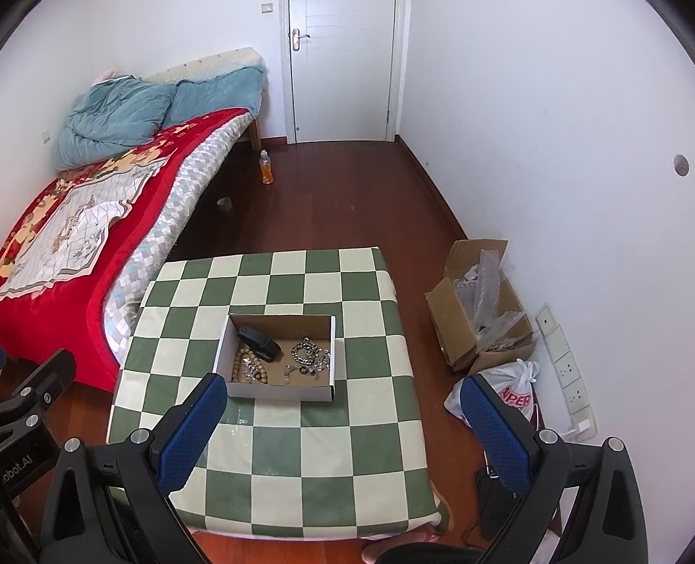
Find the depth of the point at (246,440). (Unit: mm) 365 mm
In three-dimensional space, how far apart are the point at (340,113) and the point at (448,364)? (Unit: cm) 213.3 cm
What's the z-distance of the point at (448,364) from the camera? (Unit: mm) 847 mm
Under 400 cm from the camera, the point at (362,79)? yes
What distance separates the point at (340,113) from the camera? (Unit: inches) 81.9 in
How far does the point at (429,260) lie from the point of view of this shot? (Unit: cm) 129.5 cm
